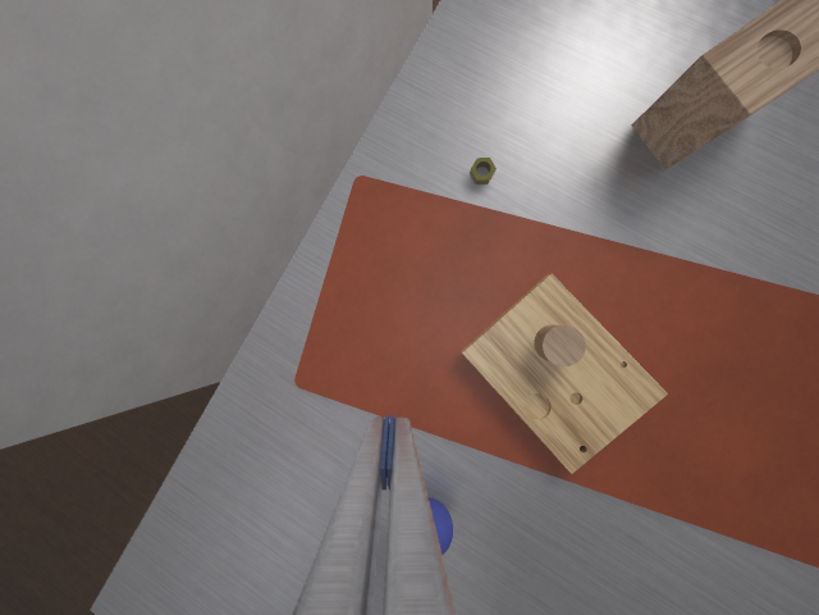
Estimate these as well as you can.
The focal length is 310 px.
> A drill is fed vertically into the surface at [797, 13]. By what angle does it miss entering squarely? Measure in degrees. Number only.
0
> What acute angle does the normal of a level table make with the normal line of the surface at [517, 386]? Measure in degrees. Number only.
0
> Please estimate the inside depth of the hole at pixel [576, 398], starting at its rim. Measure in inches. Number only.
0.2
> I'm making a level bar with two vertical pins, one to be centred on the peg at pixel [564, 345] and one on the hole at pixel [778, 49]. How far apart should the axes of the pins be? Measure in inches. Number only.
8.6
